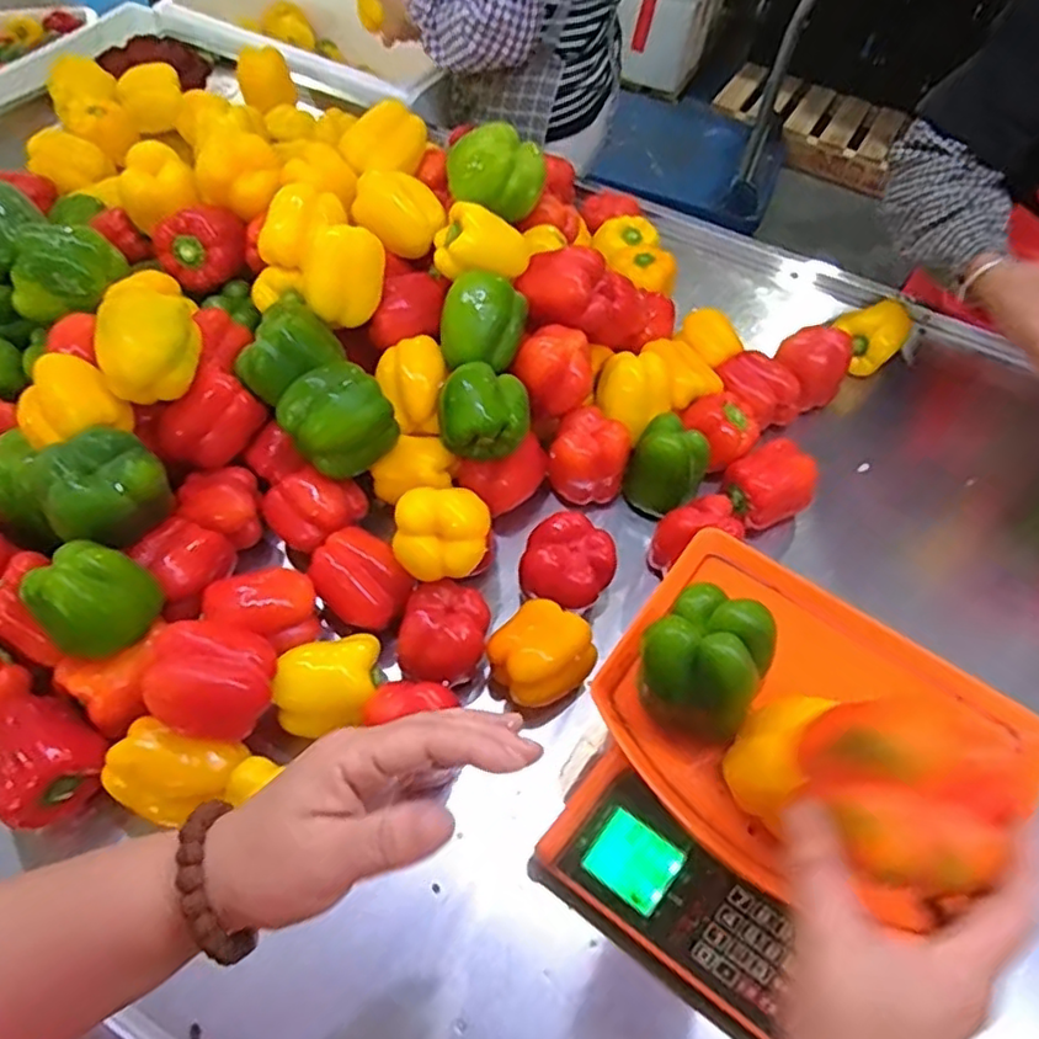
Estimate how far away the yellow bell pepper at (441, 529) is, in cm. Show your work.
Opposite edges: (392, 536), (490, 536)
True span ≈ 8.2 cm
Apparent span = 490 − 392 = 98 px
Focal length ≈ 730 px
Depth = focal length × true span / apparent span = 730 × 8.2 / 98 = 61.1 cm
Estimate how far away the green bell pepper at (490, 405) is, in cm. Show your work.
Opposite edges: (482, 362), (482, 461)
True span ≈ 9.1 cm
Apparent span = 461 − 362 = 99 px
Depth = focal length × true span / apparent span = 730 × 9.1 / 99 = 67.1 cm
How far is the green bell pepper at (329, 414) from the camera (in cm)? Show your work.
Opposite edges: (302, 375), (370, 468)
True span ≈ 10.4 cm
Apparent span = √((370 − 302)² + (468 − 375)²) = 115 px
Depth = focal length × true span / apparent span = 730 × 10.4 / 115 = 66.0 cm
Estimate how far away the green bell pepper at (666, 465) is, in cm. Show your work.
Opposite edges: (679, 417), (633, 508)
True span ≈ 10.0 cm
Apparent span = √((679 − 633)² + (508 − 417)²) = 102 px
Depth = focal length × true span / apparent span = 730 × 10.0 / 102 = 71.6 cm
